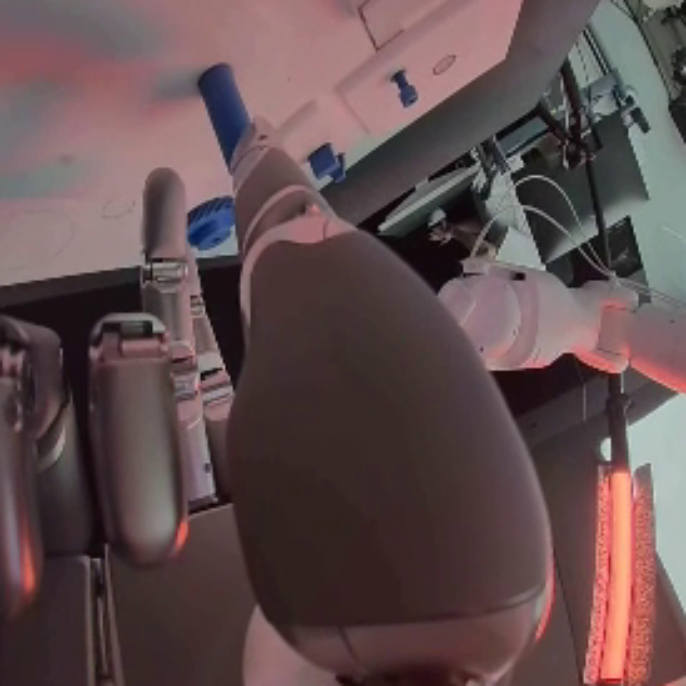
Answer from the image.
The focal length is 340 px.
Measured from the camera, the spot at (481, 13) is 18 cm away.
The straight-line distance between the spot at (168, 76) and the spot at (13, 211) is 10 cm.
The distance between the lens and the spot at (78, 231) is 17 cm.
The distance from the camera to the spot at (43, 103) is 8 cm.
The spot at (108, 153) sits 13 cm from the camera.
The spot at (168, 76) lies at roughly 11 cm from the camera.
